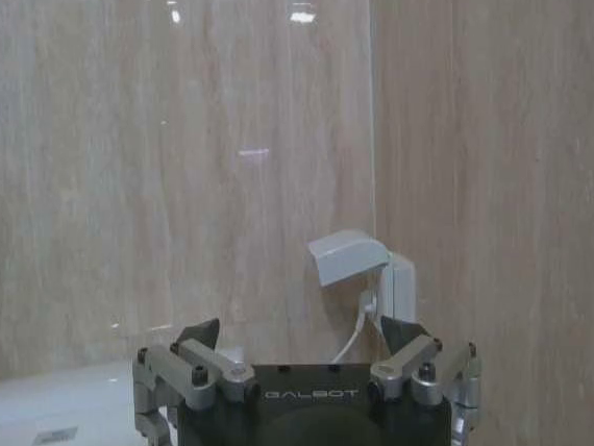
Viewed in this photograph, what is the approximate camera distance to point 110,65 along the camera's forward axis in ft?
1.84

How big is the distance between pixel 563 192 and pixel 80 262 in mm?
662

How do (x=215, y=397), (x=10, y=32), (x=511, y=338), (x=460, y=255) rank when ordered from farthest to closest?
(x=10, y=32)
(x=460, y=255)
(x=511, y=338)
(x=215, y=397)

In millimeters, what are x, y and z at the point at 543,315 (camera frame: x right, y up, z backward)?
(205, -57, -280)

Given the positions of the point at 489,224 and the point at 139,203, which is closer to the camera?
the point at 489,224

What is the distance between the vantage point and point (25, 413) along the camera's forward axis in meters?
0.43

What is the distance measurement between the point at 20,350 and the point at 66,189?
22.7 centimetres

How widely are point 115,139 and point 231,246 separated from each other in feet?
0.79

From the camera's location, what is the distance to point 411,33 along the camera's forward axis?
1.550 feet

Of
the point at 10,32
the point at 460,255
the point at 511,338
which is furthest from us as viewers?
the point at 10,32

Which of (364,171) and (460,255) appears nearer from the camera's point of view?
(460,255)

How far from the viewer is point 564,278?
261mm

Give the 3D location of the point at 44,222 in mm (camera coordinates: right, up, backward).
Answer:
(-431, 1, -559)

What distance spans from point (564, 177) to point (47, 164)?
0.69 m

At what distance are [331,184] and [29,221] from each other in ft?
1.72

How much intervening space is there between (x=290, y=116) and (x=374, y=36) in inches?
7.17

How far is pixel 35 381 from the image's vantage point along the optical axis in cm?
50.9

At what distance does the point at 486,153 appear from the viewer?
13.27 inches

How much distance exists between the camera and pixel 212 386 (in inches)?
4.30

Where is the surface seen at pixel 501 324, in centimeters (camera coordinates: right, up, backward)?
(19.9, -7.4, -32.7)

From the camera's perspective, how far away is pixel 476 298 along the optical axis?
36.3 centimetres

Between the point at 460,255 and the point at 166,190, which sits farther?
the point at 166,190

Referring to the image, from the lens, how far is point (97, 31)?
0.56 metres
